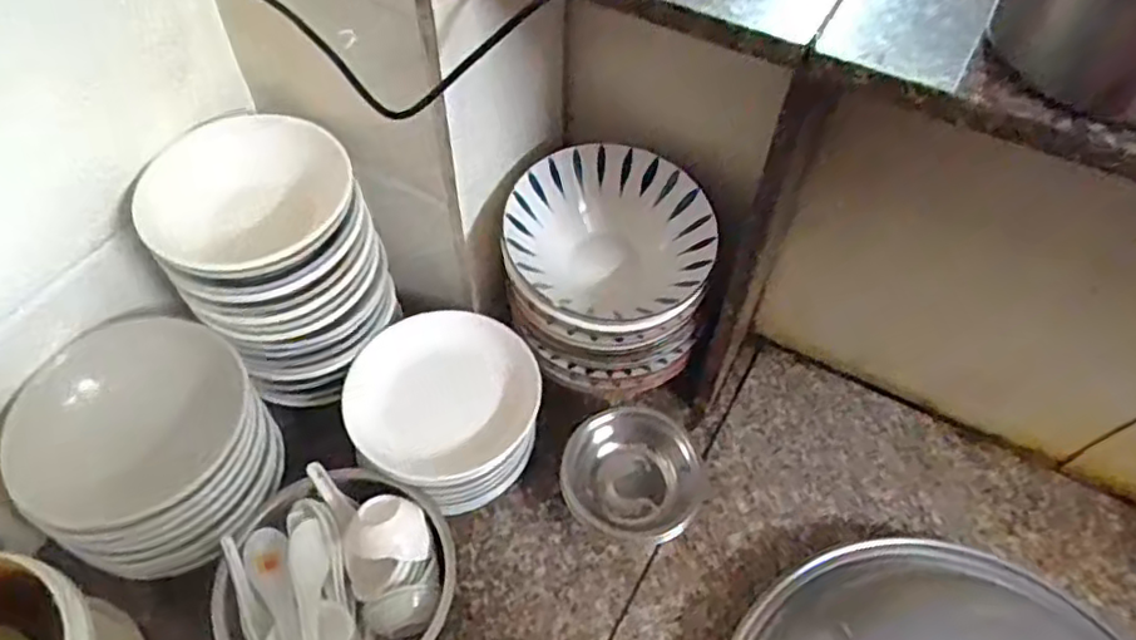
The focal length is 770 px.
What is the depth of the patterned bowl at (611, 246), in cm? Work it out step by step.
Edges: (501, 244), (718, 244)
Physical size ≈ 20.1 cm
Apparent size = 718 − 501 = 217 px
Distance = focal length × physical size / apparent size = 770 × 20.1 / 217 = 71.3 cm
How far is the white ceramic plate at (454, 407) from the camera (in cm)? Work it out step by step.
Edges: (341, 396), (541, 396)
Physical size ≈ 18.5 cm
Apparent size = 541 − 341 = 200 px
Distance = focal length × physical size / apparent size = 770 × 18.5 / 200 = 71.2 cm
